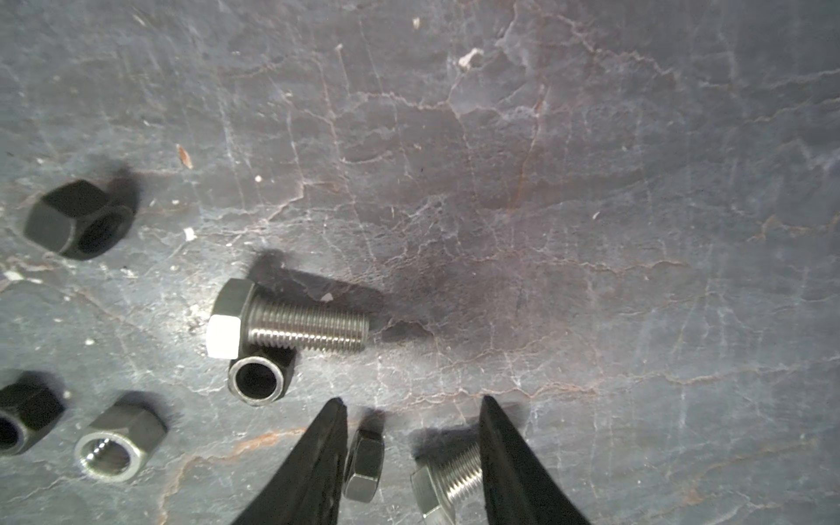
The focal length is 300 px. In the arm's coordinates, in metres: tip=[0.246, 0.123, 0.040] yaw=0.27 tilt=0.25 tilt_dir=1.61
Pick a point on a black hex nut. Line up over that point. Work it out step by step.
Black hex nut: at (77, 223)
Spot straight below the gripper: (405, 361)
Gap right in the image ~ -0.095 m
Gap up in the image ~ 0.058 m
Image right, in the arm's axes = (cos(yaw), sin(yaw)) = (cos(0.27), sin(0.27)) = (0.964, 0.267)
Image up, in the arm's axes = (-sin(yaw), cos(yaw)) = (-0.267, 0.964)
Move = gap right * image right + gap up * image up = -0.095 * (0.964, 0.267) + 0.058 * (-0.267, 0.964) = (-0.107, 0.031) m
New position = tip + move = (0.246, 0.123) + (-0.107, 0.031) = (0.139, 0.154) m
Distance to move = sqrt((-0.107)**2 + 0.031**2) = 0.111 m
Lined up before moving (within 0.02 m)? 0.111 >= 0.02, so no
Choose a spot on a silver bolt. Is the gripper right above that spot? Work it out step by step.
Silver bolt: at (255, 320)
Spot straight below the gripper: (405, 361)
Gap right in the image ~ -0.050 m
Gap up in the image ~ 0.028 m
Image right, in the arm's axes = (cos(yaw), sin(yaw)) = (cos(0.27), sin(0.27)) = (0.964, 0.267)
Image up, in the arm's axes = (-sin(yaw), cos(yaw)) = (-0.267, 0.964)
Move = gap right * image right + gap up * image up = -0.050 * (0.964, 0.267) + 0.028 * (-0.267, 0.964) = (-0.056, 0.014) m
New position = tip + move = (0.246, 0.123) + (-0.056, 0.014) = (0.190, 0.137) m
Distance to move = sqrt((-0.056)**2 + 0.014**2) = 0.058 m
Lined up (within 0.02 m)? 0.058 >= 0.02, so no
